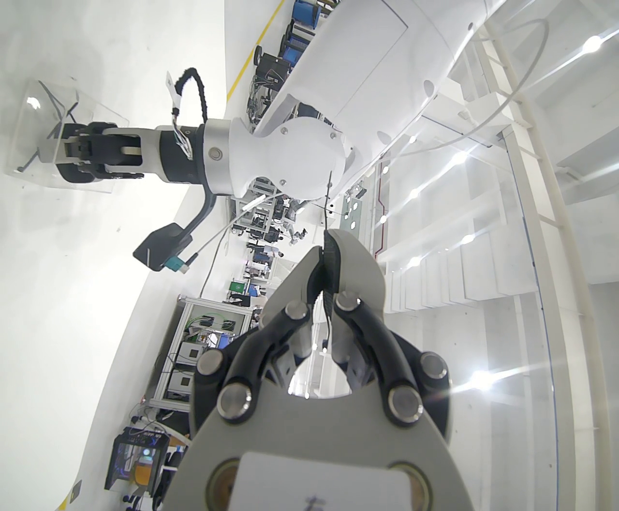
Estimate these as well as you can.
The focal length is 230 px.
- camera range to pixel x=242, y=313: 3.1 m
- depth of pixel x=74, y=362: 0.3 m
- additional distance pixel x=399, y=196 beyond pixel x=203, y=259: 1.3 m
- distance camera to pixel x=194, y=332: 3.1 m
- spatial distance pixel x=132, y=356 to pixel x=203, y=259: 1.9 m
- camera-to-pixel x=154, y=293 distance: 2.2 m
